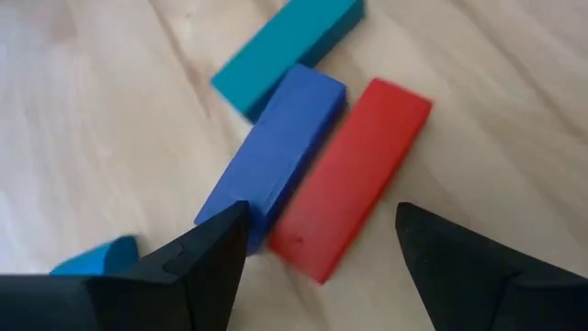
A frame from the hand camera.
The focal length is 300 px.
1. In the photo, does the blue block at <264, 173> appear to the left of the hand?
Yes.
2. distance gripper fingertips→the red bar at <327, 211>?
11mm from the fingertips.
